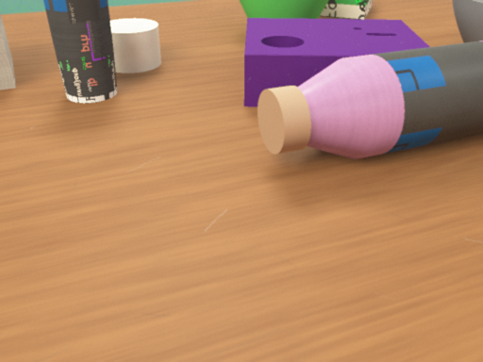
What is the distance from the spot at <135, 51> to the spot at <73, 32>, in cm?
7.0
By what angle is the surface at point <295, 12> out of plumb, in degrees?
26
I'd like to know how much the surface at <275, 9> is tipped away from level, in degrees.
64
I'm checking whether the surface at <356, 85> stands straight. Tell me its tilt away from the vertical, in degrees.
48
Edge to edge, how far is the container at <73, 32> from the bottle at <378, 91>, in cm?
11.7
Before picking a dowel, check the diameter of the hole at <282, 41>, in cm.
2.8
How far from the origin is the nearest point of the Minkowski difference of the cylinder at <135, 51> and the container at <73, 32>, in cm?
2.5
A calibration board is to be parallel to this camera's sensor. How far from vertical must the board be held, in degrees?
32
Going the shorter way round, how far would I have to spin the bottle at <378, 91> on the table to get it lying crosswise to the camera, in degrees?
21
